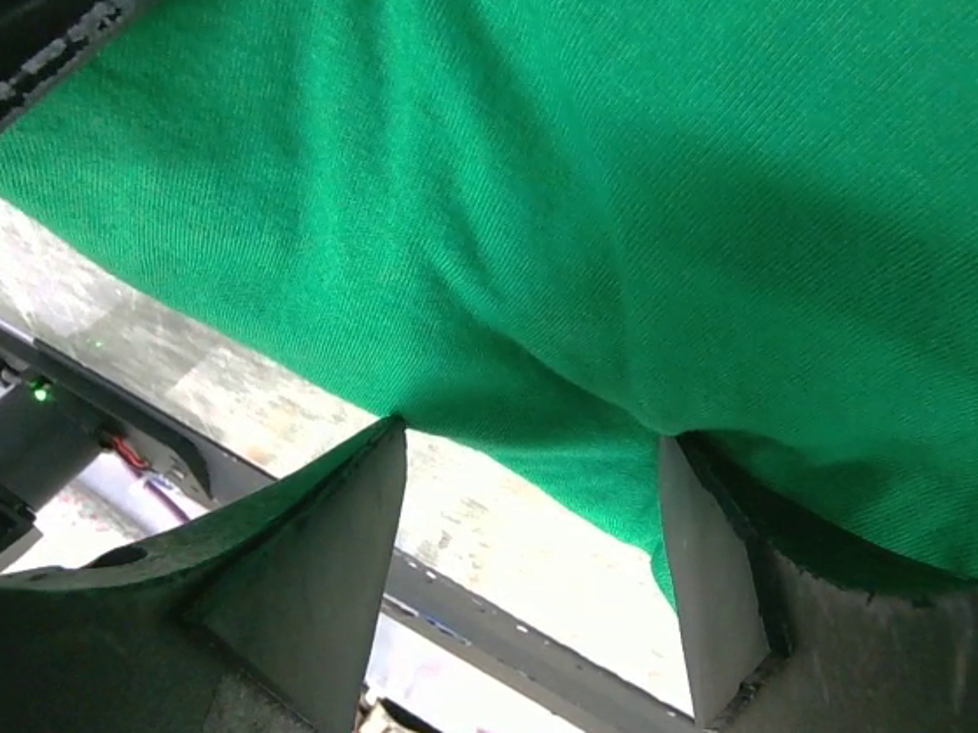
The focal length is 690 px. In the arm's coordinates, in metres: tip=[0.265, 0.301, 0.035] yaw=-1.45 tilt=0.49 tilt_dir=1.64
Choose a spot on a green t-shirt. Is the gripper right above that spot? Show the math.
Green t-shirt: at (581, 195)
Spot straight below the gripper: (529, 433)
Gap right in the image ≈ 0.012 m
Gap up in the image ≈ 0.068 m
Image right, in the arm's axes = (cos(yaw), sin(yaw)) = (cos(-1.45), sin(-1.45)) = (0.121, -0.993)
Image up, in the arm's axes = (-sin(yaw), cos(yaw)) = (0.993, 0.121)
Move = gap right · image right + gap up · image up = 0.012 · (0.121, -0.993) + 0.068 · (0.993, 0.121) = (0.069, -0.004) m
Target = tip + move = (0.265, 0.301) + (0.069, -0.004) = (0.334, 0.297) m
Length of the move = √(0.069² + (-0.004)²) = 0.069 m
Lined up (within 0.02 m)? 0.069 ≥ 0.02, so no
